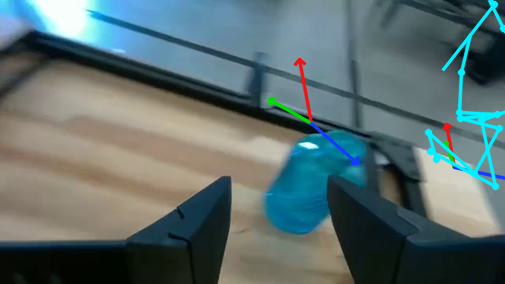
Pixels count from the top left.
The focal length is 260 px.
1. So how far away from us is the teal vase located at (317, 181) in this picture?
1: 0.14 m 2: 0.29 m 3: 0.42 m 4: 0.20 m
4
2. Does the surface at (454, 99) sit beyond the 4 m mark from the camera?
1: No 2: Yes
1
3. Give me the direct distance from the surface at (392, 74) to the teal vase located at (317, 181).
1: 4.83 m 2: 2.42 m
2
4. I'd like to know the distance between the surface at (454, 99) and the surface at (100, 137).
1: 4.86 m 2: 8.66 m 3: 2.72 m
3
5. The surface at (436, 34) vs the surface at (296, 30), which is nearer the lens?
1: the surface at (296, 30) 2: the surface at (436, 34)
1
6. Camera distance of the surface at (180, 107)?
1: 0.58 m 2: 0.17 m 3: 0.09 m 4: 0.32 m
4
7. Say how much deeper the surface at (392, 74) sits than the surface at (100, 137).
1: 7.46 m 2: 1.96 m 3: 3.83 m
2
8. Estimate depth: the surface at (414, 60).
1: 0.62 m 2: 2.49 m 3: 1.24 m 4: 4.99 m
2
